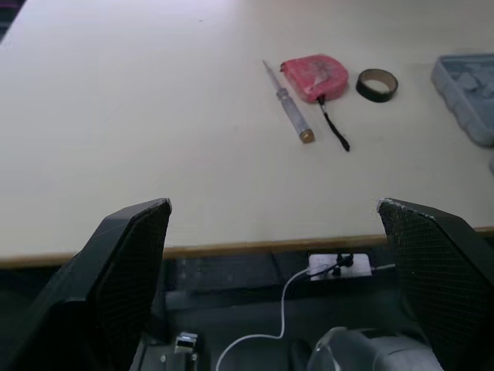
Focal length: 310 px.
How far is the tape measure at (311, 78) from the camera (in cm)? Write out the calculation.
True span ≈ 6.0 cm
Endpoints: (290, 82), (347, 73)
Apparent span = √((347 - 290)² + (82 - 73)²) = 58 px
Depth = focal length · true span / apparent span = 310 · 6.0 / 58 = 32.1 cm
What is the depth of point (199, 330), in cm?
83.3
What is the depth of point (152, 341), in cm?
81.3
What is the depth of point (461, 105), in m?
0.289
